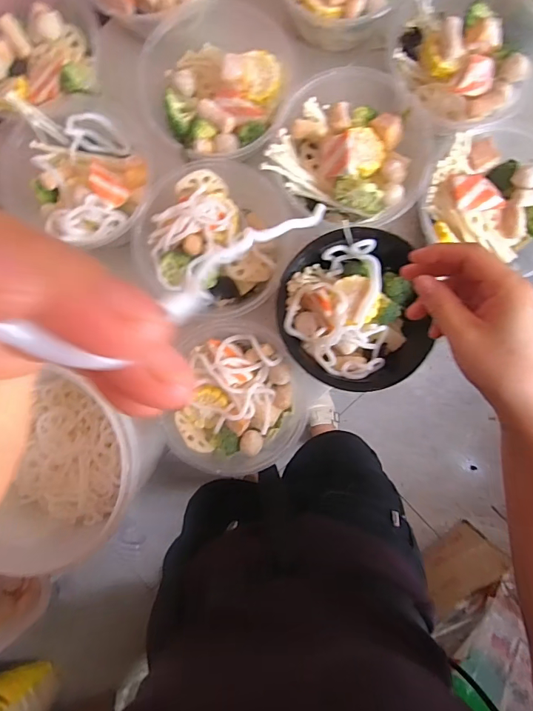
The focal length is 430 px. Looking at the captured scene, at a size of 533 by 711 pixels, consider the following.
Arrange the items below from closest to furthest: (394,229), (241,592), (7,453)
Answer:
(7,453)
(241,592)
(394,229)

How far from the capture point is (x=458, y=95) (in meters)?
0.460

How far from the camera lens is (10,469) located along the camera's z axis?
0.143 metres

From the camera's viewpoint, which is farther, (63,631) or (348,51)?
(63,631)

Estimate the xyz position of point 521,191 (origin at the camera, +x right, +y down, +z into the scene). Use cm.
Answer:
(26.3, -16.9, 44.5)

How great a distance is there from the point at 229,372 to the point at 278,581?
0.668 feet

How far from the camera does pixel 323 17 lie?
1.543 ft

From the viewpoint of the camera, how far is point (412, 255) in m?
0.332

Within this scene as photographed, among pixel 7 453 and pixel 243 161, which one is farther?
pixel 243 161

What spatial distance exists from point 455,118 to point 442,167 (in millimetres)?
84

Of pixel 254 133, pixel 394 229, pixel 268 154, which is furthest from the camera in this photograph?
pixel 394 229

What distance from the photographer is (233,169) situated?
1.530ft

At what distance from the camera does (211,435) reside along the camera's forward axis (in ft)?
1.598

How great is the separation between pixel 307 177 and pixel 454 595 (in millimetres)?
1085

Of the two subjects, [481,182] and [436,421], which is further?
[436,421]

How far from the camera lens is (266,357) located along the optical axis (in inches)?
18.17

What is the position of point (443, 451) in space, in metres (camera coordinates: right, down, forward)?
(0.616, 0.333, 1.499)

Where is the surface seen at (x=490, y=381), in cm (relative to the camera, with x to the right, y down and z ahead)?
(15.7, 1.8, 30.1)

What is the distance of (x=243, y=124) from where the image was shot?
0.474 m

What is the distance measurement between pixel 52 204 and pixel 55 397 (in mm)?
233

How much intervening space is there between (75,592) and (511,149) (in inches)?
67.11

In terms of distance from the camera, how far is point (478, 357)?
30.1cm

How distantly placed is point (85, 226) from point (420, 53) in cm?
41.0
